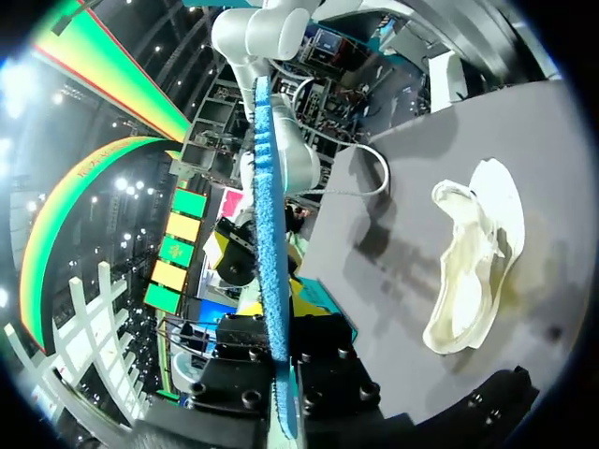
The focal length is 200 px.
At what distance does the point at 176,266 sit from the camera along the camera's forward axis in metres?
5.867

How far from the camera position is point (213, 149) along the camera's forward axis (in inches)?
84.90

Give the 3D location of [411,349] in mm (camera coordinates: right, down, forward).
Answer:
(227, 241, 273)

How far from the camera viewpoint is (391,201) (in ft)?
1.596

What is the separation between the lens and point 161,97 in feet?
10.598

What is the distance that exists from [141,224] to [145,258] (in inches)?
51.16

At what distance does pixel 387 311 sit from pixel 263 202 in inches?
17.25

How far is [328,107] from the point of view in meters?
2.680

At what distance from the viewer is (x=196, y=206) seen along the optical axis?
19.714 ft

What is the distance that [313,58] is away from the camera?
348.3cm

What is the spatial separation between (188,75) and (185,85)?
325 millimetres

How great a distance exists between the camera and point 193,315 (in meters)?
5.885

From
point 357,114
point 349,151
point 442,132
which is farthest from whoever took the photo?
point 357,114

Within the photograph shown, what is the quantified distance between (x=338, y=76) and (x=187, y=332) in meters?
5.855

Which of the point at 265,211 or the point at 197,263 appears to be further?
the point at 197,263

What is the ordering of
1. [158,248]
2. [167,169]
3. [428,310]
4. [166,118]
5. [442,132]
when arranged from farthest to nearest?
[158,248]
[167,169]
[166,118]
[442,132]
[428,310]

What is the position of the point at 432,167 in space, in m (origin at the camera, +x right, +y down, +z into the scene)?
(0.317, -0.127, 0.354)

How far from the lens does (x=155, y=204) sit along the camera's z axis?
5334mm

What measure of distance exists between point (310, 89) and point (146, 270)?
23.872ft

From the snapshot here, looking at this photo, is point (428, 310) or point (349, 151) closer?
point (428, 310)

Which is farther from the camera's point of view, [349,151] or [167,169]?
[167,169]

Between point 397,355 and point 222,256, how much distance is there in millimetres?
386

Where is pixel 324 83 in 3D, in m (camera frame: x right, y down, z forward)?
(0.440, -1.970, 2.253)
